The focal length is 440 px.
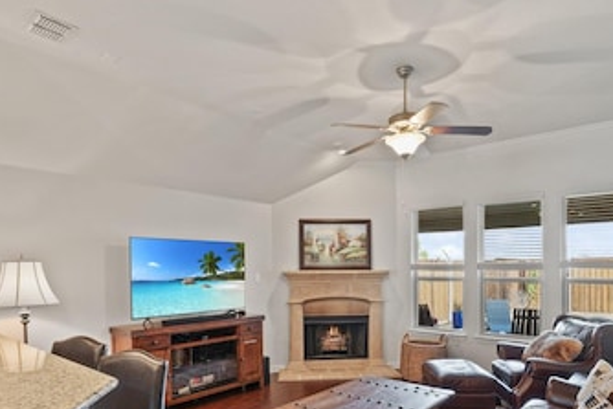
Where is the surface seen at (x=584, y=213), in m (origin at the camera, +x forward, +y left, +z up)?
(4.75, -3.01, -0.15)

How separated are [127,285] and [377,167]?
3519mm

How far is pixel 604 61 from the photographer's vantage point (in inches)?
130

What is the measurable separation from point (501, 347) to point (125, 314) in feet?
13.0

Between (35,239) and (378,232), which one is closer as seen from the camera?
(35,239)

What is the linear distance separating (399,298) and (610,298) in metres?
2.40

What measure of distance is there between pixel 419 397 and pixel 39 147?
3.68 m

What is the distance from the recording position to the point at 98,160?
4.22 metres

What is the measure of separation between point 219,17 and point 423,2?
1.14m

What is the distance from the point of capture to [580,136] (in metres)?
4.84

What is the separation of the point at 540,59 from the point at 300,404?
3003mm

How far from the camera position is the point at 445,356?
5297mm

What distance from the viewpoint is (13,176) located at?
3.87 metres

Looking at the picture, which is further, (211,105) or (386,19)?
(211,105)

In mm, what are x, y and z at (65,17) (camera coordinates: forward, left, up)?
(2770, 1377, 1028)

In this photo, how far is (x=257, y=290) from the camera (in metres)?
5.76

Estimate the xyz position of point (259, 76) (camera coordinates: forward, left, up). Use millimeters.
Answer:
(3497, 341, 908)

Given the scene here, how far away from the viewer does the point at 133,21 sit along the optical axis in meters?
2.79

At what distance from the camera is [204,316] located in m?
4.79

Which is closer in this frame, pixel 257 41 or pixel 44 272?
pixel 257 41

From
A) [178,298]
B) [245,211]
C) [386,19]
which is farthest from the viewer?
[245,211]

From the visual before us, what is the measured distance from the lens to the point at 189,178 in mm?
5011

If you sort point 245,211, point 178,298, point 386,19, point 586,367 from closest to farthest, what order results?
point 386,19 → point 586,367 → point 178,298 → point 245,211
